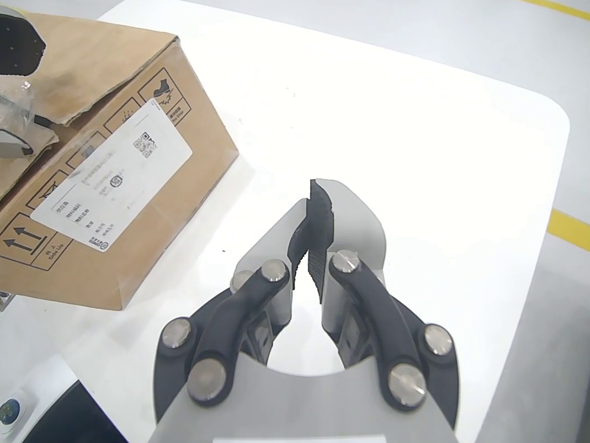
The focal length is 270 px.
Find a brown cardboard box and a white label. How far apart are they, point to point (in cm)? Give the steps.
Brown cardboard box: pixel (98, 71), depth ≈ 21.8 cm
White label: pixel (98, 201), depth ≈ 22.2 cm
Gap in the image plane ≈ 11.1 cm
Depth gap = 22.2 − 21.8 = 0.4 cm
Distance = √(gap in the image plane² + depth gap²) = √(11.1² + 0.4²) = 11.1 cm
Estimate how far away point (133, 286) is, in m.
0.293
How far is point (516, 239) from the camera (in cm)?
27.4
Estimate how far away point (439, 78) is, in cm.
38.6
